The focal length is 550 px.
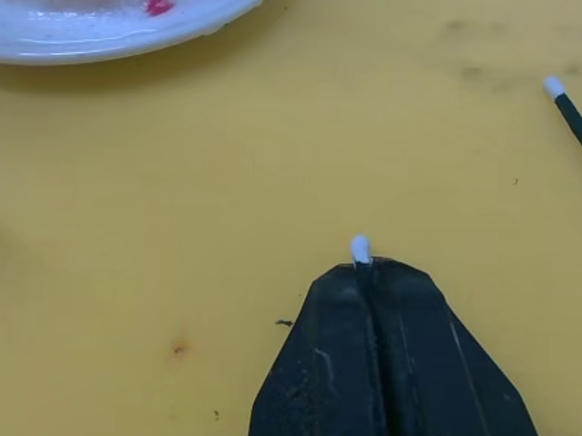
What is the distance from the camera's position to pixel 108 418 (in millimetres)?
93

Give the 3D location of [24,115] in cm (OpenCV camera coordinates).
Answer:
(-7.1, -2.8, 14.9)

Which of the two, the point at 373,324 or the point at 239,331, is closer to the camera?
the point at 373,324

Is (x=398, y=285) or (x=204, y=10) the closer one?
(x=398, y=285)

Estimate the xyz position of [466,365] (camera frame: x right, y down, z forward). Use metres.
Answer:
(0.022, 0.019, 0.068)

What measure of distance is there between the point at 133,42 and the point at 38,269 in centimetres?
6.7

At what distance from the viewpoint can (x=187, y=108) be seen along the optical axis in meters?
0.15

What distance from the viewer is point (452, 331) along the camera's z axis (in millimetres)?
73

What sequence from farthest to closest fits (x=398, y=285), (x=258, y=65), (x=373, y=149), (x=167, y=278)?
1. (x=258, y=65)
2. (x=373, y=149)
3. (x=167, y=278)
4. (x=398, y=285)

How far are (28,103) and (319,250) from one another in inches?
3.74

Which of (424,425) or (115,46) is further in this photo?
(115,46)

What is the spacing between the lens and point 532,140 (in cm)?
13.9

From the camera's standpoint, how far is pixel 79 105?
15.2cm

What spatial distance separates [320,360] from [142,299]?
0.05 m

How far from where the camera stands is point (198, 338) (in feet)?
0.34

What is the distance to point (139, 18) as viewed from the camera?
15.1cm

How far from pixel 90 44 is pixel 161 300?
79 mm

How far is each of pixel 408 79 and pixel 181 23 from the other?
2.59 inches

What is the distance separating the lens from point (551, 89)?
0.14m

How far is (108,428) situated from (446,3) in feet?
0.55

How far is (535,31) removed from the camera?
0.569ft

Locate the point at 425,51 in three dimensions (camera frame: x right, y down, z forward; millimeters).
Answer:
(42, -51, 166)

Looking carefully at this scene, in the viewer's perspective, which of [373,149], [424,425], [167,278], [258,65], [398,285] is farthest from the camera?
[258,65]
